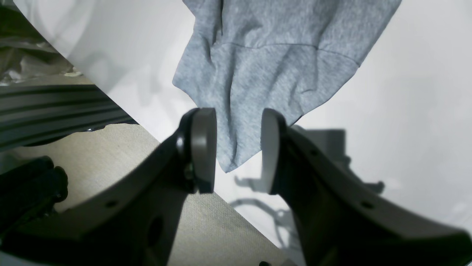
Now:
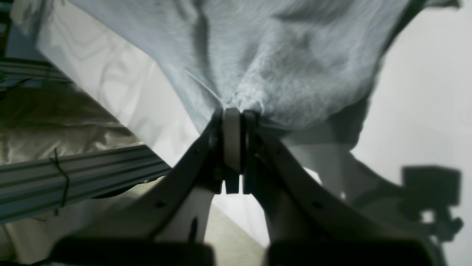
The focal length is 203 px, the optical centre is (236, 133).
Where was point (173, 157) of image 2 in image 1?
[138, 109]
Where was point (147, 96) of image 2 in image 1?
[103, 22]
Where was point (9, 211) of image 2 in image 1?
out of view
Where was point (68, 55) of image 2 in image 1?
out of view
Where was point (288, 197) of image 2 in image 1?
on the gripper
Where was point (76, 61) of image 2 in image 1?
out of view
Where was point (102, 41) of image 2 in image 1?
out of view
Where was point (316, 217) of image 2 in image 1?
on the gripper
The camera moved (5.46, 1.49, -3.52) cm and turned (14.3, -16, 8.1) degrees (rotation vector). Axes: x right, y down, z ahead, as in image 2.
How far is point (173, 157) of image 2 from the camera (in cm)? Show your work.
Match in image 1: (138, 109)
Lens distortion: small
Without the rotation = (138, 109) rotated by (-14.3, 16, -8.1) degrees = (202, 169)
Disparity in x = 202 - 173 = 29 px
Pixels from centre = 202 - 236 = -34 px
Depth = (focal length × move right - pixels from centre × move ahead) / disparity = (203 × 5.46 - (-34) × (-3.52)) / 29 = (1108.38 - 119.68) / 29 = 988.7 / 29 = 34.1 cm
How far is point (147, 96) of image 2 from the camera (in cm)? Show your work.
Match in image 1: (103, 22)
Lens distortion: small
Without the rotation = (103, 22) rotated by (-14.3, 16, -8.1) degrees = (172, 102)
Disparity in x = 172 - 147 = 25 px
Pixels from centre = 172 - 236 = -64 px
Depth = (focal length × move right - pixels from centre × move ahead) / disparity = (203 × 5.46 - (-64) × (-3.52)) / 25 = (1108.38 - 225.28) / 25 = 883.1 / 25 = 35.3 cm
